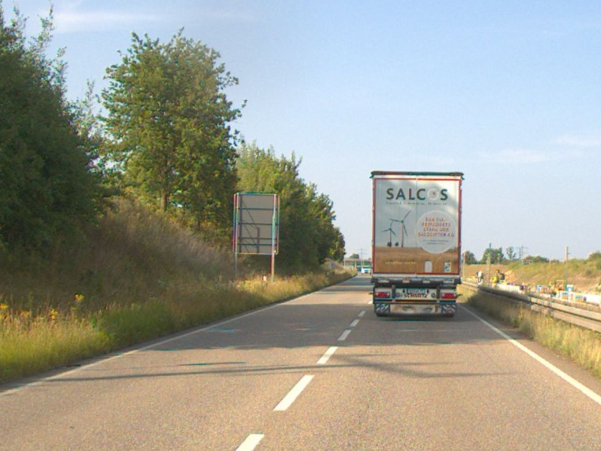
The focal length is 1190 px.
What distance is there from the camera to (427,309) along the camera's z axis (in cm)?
3267

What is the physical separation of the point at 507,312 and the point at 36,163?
43.4 ft

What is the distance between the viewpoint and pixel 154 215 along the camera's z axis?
66.4 m

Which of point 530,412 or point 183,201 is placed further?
point 183,201

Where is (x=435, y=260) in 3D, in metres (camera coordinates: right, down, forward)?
(3.72, 0.93, 32.75)

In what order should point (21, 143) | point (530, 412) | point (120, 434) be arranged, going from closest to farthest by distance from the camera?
1. point (120, 434)
2. point (530, 412)
3. point (21, 143)

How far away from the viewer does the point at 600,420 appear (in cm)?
1163

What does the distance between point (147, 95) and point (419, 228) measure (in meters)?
39.8

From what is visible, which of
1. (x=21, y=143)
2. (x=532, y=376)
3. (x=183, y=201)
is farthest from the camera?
(x=183, y=201)

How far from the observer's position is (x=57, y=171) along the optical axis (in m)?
33.9

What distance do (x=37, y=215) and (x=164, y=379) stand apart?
18.3 metres

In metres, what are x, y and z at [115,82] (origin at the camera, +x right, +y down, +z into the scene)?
(-10.60, -7.88, 70.83)

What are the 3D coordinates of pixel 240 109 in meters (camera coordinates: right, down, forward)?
(-3.39, -6.43, 70.30)

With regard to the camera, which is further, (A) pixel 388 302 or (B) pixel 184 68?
(B) pixel 184 68

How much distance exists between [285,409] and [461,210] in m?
20.6

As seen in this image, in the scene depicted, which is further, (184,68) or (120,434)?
(184,68)

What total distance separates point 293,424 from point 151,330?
1405cm

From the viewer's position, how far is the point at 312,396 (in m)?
14.2

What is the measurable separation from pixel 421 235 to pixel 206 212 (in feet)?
139

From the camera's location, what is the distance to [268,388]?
50.0 ft

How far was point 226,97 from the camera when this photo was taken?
7257cm

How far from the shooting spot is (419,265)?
3262 centimetres

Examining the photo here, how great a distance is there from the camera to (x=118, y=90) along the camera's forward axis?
233 ft
